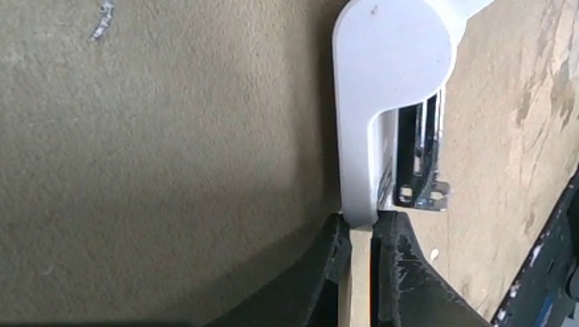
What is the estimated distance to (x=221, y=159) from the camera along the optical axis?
0.121m

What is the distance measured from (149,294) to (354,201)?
4.9cm

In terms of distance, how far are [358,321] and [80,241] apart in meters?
0.049

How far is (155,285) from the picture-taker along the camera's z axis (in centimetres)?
11.9

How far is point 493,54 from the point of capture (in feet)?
0.655

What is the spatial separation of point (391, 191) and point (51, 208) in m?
0.078

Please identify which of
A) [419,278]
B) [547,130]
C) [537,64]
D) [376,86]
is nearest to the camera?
[419,278]

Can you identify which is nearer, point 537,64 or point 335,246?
point 335,246

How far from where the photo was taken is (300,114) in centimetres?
13.4

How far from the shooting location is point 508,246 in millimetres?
272

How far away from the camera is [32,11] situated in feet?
0.287

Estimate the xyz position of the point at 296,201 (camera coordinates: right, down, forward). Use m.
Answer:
(0.002, 0.009, 0.142)

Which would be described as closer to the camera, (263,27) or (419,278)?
(419,278)

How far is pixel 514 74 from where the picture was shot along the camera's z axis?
219 mm

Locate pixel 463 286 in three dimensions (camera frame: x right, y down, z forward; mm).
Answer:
(75, 54, 241)

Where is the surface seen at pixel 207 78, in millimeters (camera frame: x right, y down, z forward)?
(-15, -16, 112)

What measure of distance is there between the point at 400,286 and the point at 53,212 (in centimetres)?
5.6

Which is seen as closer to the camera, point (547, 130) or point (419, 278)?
point (419, 278)

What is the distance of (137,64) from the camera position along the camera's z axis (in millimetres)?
101

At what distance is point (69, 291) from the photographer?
106 mm

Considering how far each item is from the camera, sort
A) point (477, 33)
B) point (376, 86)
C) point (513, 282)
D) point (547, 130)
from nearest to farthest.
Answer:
1. point (376, 86)
2. point (477, 33)
3. point (547, 130)
4. point (513, 282)

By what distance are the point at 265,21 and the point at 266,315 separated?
2.40 inches
